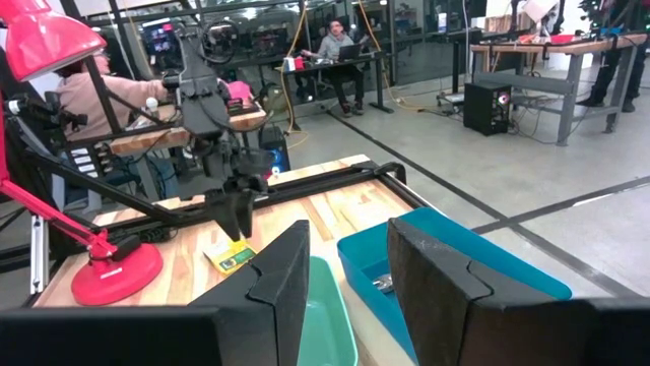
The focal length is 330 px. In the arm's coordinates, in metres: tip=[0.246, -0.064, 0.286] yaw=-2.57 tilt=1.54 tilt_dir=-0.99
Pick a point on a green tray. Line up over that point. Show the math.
Green tray: pixel (328, 346)
Going straight down, the gripper lands: below the picture
Gap right in the picture ≈ -0.049 m
Gap up in the picture ≈ 0.212 m
Picture right, in the arm's axes = (cos(yaw), sin(yaw)) = (cos(-2.57), sin(-2.57)) = (-0.841, -0.541)
Picture up, in the arm's axes = (-sin(yaw), cos(yaw)) = (0.541, -0.841)
Move = gap right × picture right + gap up × picture up = -0.049 × (-0.841, -0.541) + 0.212 × (0.541, -0.841) = (0.156, -0.152) m
New position = tip + move = (0.246, -0.064) + (0.156, -0.152) = (0.402, -0.216) m
Distance to move = √(0.156² + (-0.152)²) = 0.218 m
Lined up to begin with (within 0.02 m)? 0.218 ≥ 0.02, so no
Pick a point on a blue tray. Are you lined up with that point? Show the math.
Blue tray: pixel (362, 247)
Going straight down, the gripper lands: below the picture
Gap right in the picture ≈ 0.013 m
Gap up in the picture ≈ 0.359 m
Picture right, in the arm's axes = (cos(yaw), sin(yaw)) = (cos(-2.57), sin(-2.57)) = (-0.841, -0.541)
Picture up, in the arm's axes = (-sin(yaw), cos(yaw)) = (0.541, -0.841)
Move = gap right × picture right + gap up × picture up = 0.013 × (-0.841, -0.541) + 0.359 × (0.541, -0.841) = (0.183, -0.309) m
New position = tip + move = (0.246, -0.064) + (0.183, -0.309) = (0.429, -0.373) m
Distance to move = √(0.183² + (-0.309)²) = 0.359 m
Lined up (within 0.02 m)? 0.359 ≥ 0.02, so no
